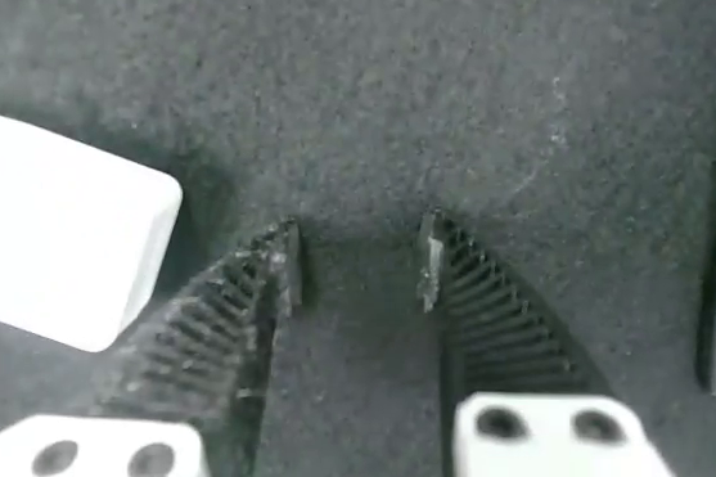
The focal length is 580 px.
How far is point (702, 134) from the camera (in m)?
0.12
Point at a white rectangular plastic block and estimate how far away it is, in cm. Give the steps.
Pixel: (62, 223)
Edge pixels: (10, 324), (71, 141)
Span in pixels = sqrt((71 - 10)**2 + (324 - 141)**2) = 193 px
Physical span ~ 3.4 cm
Depth = focal length * physical span / span in pixels = 580 * 3.4 / 193 = 10.2 cm
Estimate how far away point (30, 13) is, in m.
0.11
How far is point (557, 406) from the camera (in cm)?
7.8
